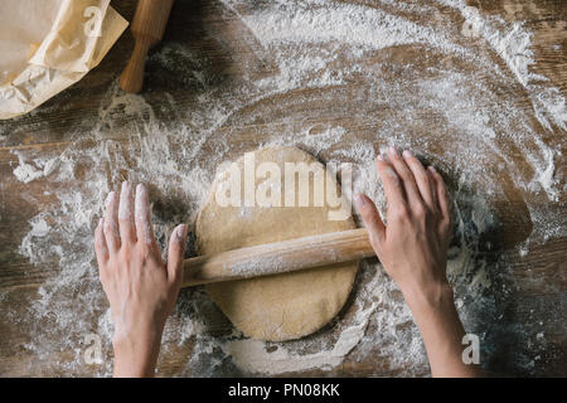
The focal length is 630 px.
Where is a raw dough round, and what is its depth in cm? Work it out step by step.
Position in the image: (275, 291)
Endpoints: (242, 158), (297, 336)
Size in the image = sqrt((297 - 242)**2 + (336 - 158)**2) = 186 px
Real size ~ 23.7 cm
Distance = focal length * real size / size in the image = 630 * 23.7 / 186 = 80.3 cm
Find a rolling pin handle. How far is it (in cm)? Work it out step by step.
Position in the image: (135, 68)
Endpoints: (127, 91), (144, 40)
Size in the image = sqrt((144 - 127)**2 + (91 - 40)**2) = 54 px
Real size ~ 6.7 cm
Distance = focal length * real size / size in the image = 630 * 6.7 / 54 = 78.2 cm
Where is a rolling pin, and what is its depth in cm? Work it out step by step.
Position in the image: (279, 258)
Endpoints: (185, 273), (369, 241)
Size in the image = sqrt((369 - 185)**2 + (273 - 241)**2) = 187 px
Real size ~ 22.8 cm
Distance = focal length * real size / size in the image = 630 * 22.8 / 187 = 76.8 cm
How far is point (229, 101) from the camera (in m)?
0.81
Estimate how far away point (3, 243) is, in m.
0.81
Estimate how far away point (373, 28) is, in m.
0.81
